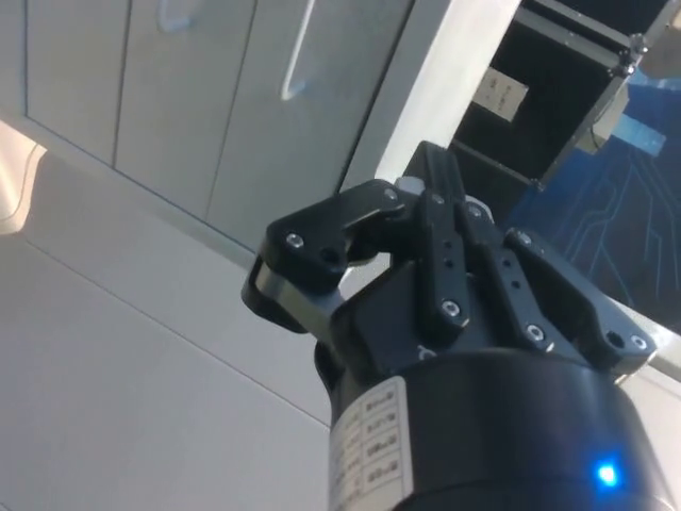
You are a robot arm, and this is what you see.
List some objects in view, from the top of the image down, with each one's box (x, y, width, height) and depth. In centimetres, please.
- grey cabinet: [115, 0, 139, 217], 38.3 cm
- grey cabinet: [207, 0, 204, 248], 35.2 cm
- grey cabinet: [28, 0, 101, 163], 41.3 cm
- grey cabinet: [0, 0, 26, 114], 45.3 cm
- white curved object: [281, 0, 35, 101], 36.3 cm
- white curved object: [156, 0, 36, 33], 37.6 cm
- blue circuit-patterned panel: [508, 76, 173, 257], 291.6 cm
- white curved object: [0, 122, 46, 113], 61.1 cm

